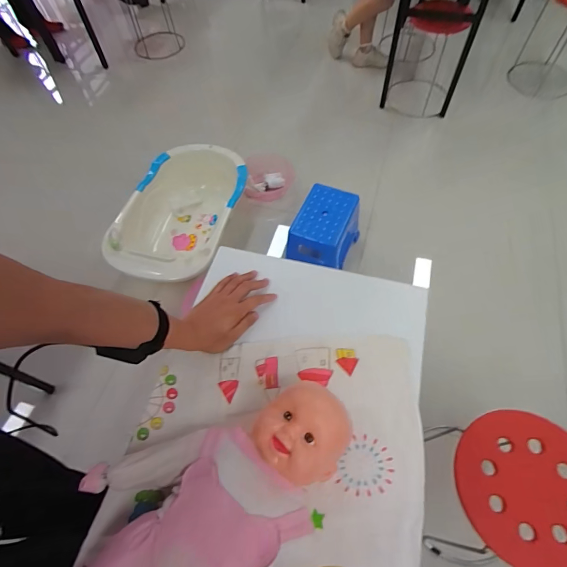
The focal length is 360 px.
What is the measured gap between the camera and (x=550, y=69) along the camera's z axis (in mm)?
2150

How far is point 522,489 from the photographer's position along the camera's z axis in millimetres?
739

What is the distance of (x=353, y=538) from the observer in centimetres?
45.5

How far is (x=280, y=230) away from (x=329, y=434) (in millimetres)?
1356

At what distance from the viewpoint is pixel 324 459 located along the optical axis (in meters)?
0.43

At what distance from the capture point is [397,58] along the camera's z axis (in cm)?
224.6

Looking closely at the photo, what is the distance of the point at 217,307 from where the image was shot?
23.34 inches

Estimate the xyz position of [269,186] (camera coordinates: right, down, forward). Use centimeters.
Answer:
(-6.6, -47.0, 172.8)

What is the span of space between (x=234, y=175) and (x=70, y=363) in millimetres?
1021

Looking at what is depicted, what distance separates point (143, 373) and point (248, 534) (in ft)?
3.80

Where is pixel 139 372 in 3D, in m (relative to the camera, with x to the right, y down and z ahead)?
(-0.570, 0.353, 1.417)

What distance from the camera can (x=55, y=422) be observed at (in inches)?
51.44

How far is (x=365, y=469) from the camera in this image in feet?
1.63

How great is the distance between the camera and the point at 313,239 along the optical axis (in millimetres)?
1336

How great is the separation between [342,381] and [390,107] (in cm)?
205.4

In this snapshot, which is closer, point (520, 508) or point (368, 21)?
point (520, 508)

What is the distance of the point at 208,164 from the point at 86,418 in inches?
45.69

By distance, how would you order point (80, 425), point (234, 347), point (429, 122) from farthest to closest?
point (429, 122) > point (80, 425) > point (234, 347)

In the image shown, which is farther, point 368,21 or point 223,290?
point 368,21

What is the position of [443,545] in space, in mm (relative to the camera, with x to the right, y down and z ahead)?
(459, 753, 1029)

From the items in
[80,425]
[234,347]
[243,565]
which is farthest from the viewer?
[80,425]

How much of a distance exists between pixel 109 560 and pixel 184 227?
54.50 inches

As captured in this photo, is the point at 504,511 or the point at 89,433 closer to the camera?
the point at 504,511
